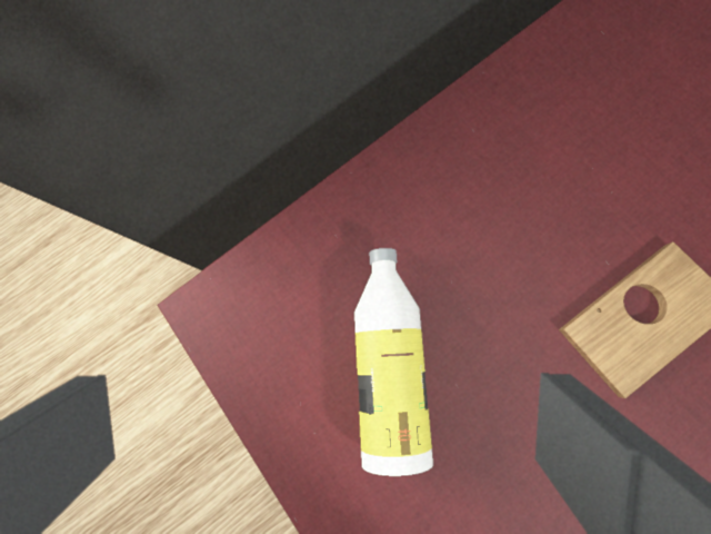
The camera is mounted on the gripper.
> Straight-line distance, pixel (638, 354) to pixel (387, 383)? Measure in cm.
27.2
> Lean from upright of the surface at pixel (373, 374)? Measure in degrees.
61
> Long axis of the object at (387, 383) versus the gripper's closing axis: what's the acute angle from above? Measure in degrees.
87
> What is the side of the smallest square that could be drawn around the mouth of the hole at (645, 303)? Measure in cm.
4.4
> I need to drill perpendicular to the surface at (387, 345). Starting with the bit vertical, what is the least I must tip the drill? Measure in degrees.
3
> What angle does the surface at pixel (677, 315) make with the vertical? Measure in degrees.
90
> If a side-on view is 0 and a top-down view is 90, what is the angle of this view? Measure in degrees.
76
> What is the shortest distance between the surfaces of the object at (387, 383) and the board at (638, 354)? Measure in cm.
15.7
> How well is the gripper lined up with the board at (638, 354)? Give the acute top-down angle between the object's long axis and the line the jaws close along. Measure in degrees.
36
